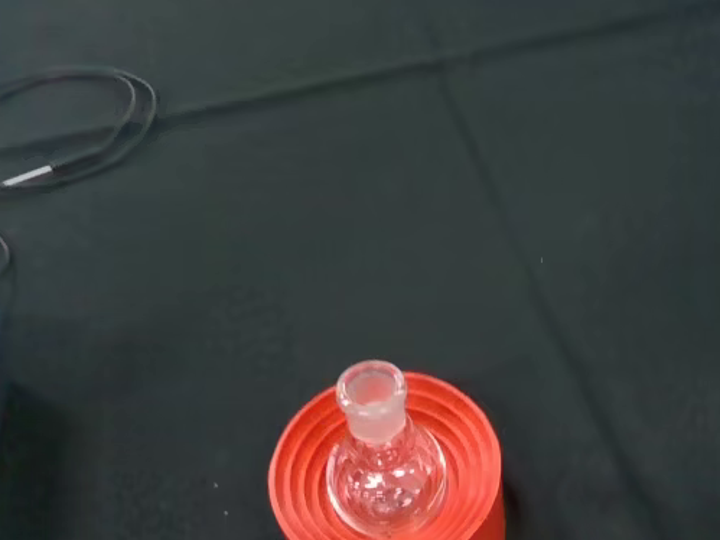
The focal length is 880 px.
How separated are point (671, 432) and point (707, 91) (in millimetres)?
275

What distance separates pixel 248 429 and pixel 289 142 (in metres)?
0.234

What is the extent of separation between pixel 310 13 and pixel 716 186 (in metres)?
0.365

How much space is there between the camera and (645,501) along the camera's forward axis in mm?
379

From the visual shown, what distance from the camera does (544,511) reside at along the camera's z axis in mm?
383

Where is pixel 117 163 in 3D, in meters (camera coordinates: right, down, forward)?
(-0.165, -0.073, 0.612)

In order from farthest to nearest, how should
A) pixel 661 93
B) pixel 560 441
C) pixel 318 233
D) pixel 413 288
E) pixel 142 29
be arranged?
pixel 142 29, pixel 661 93, pixel 318 233, pixel 413 288, pixel 560 441

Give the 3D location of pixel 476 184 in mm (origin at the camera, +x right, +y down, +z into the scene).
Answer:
(73, -54, 544)

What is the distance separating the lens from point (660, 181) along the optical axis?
0.523 m

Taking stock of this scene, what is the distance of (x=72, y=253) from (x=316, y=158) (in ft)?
0.539

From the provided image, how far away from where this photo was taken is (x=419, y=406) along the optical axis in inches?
14.91

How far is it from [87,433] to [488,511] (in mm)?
220

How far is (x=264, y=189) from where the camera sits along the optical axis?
0.570 meters

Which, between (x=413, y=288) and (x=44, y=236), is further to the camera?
(x=44, y=236)

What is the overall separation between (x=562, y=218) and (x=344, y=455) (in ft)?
0.735

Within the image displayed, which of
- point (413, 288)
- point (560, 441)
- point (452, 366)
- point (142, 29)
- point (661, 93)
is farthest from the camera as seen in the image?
point (142, 29)

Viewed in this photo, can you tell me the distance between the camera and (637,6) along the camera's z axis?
0.662 meters

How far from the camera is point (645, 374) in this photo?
426mm

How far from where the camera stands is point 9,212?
589 millimetres

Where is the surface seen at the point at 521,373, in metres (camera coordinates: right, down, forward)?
(0.081, 0.052, 0.437)

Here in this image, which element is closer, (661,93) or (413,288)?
(413,288)

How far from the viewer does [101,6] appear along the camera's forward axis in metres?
0.779

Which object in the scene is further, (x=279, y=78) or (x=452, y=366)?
(x=279, y=78)
